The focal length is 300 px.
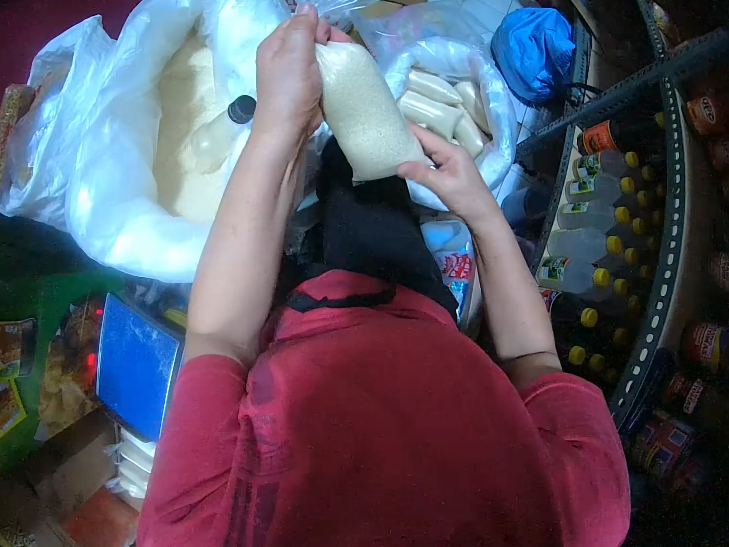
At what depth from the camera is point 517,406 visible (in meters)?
0.190

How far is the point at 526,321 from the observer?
0.980 feet

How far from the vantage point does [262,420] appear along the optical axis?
7.41 inches

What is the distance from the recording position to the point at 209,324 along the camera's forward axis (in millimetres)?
235

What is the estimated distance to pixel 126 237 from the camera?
255mm

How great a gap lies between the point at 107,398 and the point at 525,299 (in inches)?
35.34

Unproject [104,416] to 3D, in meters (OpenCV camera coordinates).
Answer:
(-0.780, 0.431, 0.551)

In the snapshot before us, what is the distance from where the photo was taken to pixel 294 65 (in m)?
0.168

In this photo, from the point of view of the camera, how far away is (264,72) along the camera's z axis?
0.173 m

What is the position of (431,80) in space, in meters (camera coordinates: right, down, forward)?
(0.152, -0.422, 0.540)

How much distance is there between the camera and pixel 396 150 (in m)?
0.254

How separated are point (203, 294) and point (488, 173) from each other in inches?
20.61

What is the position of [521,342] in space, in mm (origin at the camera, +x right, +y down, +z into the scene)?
(182, 79, 302)

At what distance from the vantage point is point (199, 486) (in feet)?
0.422

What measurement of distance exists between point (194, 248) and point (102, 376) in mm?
577

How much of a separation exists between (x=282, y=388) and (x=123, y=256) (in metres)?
0.248
